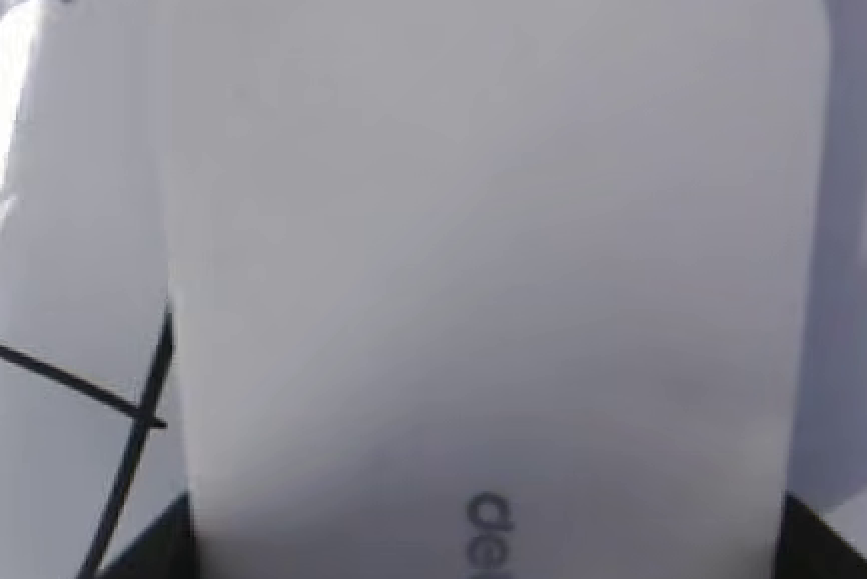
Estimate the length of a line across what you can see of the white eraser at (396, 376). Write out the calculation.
Real size: about 6.0 cm
Endpoints: (179, 376), (797, 376)
Size in the image = 797 - 179 = 618 px
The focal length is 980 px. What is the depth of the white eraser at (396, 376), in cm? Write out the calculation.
Depth = focal length * real size / size in the image = 980 * 6.0 / 618 = 9.5 cm
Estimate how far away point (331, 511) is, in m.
0.099
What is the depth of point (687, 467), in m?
0.098
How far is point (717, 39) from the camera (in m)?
0.087
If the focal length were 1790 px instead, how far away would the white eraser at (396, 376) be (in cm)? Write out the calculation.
Depth = focal length * real size / size in the image = 1790 * 6.0 / 618 = 17.4 cm
